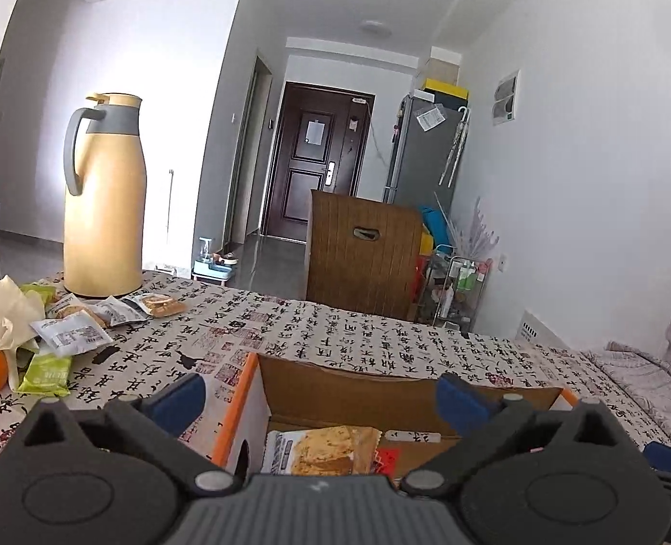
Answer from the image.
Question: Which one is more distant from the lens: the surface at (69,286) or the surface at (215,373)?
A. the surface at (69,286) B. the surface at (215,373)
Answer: A.

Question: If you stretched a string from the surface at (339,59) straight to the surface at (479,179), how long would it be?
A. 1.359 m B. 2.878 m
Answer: B.

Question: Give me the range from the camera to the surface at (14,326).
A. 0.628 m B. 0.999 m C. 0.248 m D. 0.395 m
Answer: C.

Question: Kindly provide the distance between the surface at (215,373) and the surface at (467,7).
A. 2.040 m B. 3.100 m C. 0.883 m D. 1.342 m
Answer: B.

